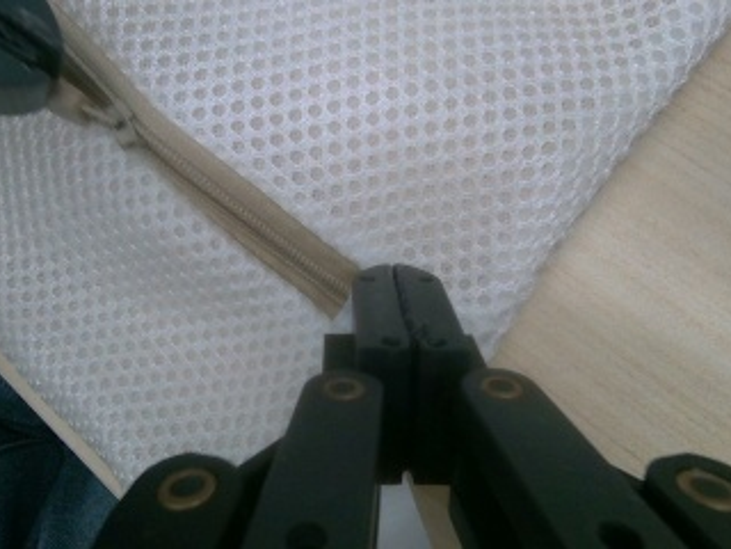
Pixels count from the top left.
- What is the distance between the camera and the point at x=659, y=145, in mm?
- Estimated at 112 millimetres.
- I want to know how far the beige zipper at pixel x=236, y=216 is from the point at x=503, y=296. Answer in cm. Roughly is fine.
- Just about 6 centimetres.
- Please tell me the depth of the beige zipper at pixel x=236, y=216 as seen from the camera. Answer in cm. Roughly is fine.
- 12 centimetres, roughly.
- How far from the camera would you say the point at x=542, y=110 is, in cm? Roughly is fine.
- Estimated at 11 centimetres.
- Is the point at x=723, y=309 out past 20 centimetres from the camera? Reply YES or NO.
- NO
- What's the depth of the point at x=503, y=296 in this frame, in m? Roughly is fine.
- Approximately 0.11 metres.
